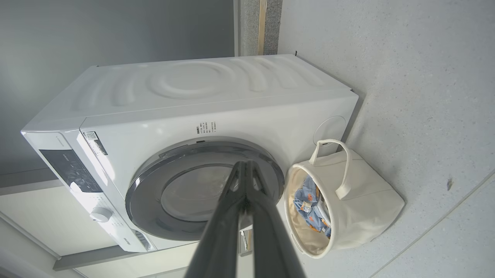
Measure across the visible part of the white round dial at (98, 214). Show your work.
Real size: about 4.9 cm
Endpoints: (91, 212), (109, 217)
Size in pixels = sqrt((109 - 91)^2 + (217 - 212)^2) = 19 px
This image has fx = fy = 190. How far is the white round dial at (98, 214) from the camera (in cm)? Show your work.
Distance from the camera = focal length * real size / size in pixels = 190 * 4.9 / 19 = 49.0 cm
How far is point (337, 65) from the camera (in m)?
0.51
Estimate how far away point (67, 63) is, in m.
0.75
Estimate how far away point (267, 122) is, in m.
0.43
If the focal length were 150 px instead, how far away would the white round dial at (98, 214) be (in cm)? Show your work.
Distance from the camera = focal length * real size / size in pixels = 150 * 4.9 / 19 = 38.7 cm
